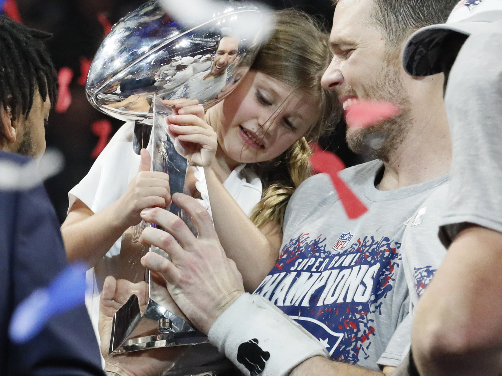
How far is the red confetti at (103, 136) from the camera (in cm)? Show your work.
Edges: (96, 120), (96, 158)
Physical size: about 5.9 cm
Apparent size = 158 - 120 = 38 px
Focal length: about 3130 px
Depth = focal length * physical size / apparent size = 3130 * 5.9 / 38 = 486.0 cm
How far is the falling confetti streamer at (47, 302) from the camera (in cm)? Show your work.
Edges: (8, 333), (85, 277)
Physical size: about 12.6 cm
Apparent size = sqrt((85 - 8)^2 + (333 - 277)^2) = 95 px
Depth = focal length * physical size / apparent size = 3130 * 12.6 / 95 = 415.1 cm
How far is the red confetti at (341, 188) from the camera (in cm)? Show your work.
Edges: (312, 144), (362, 214)
Physical size: about 13.0 cm
Apparent size = sqrt((362 - 312)^2 + (214 - 144)^2) = 86 px
Depth = focal length * physical size / apparent size = 3130 * 13.0 / 86 = 473.1 cm
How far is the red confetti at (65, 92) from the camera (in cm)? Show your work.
Edges: (65, 66), (62, 112)
Physical size: about 7.2 cm
Apparent size = sqrt((65 - 62)^2 + (112 - 66)^2) = 46 px
Depth = focal length * physical size / apparent size = 3130 * 7.2 / 46 = 489.9 cm
